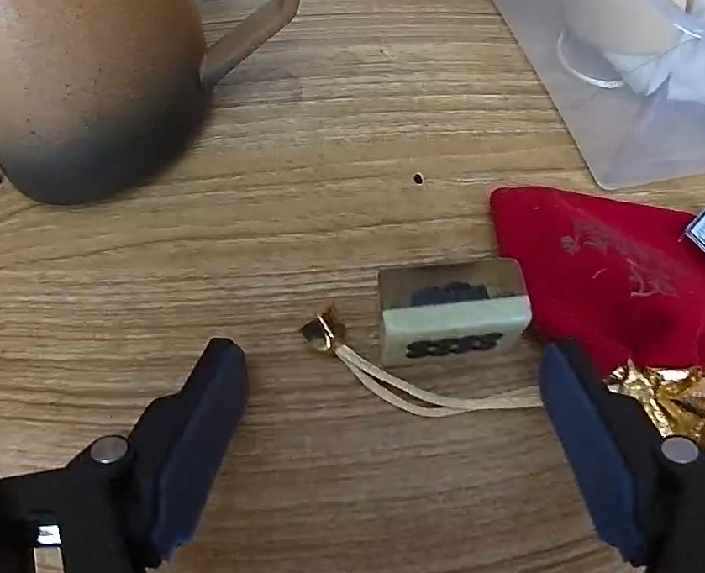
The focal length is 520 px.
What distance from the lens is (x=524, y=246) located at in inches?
5.10

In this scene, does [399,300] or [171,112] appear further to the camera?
[171,112]

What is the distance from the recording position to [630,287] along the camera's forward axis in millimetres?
114

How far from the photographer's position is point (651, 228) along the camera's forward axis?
0.137m

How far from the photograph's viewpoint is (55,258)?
0.145 m

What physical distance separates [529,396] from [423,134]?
0.304 ft

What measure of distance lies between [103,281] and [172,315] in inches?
1.03

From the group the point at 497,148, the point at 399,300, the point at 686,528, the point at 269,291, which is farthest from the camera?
the point at 497,148

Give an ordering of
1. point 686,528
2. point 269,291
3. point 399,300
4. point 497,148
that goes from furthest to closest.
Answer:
point 497,148, point 269,291, point 399,300, point 686,528

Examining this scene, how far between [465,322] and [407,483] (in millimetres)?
42

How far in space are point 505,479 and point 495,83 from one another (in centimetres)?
14.0

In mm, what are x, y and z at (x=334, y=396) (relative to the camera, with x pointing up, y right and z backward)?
(-27, -5, -128)

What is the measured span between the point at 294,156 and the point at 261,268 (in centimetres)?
4.1

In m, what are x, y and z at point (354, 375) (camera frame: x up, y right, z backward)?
(-0.023, 0.000, -0.130)

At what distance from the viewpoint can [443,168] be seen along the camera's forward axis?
0.160 m

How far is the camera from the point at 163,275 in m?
0.143

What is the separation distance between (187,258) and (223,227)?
14 millimetres

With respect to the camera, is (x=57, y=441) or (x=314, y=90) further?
(x=314, y=90)

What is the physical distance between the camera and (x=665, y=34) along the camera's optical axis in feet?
0.313

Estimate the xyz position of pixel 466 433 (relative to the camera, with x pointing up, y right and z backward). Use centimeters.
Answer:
(-3.7, 2.7, -12.2)

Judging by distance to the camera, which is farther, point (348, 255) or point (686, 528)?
point (348, 255)

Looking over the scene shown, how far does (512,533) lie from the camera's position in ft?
0.362

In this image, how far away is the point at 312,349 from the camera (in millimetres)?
133
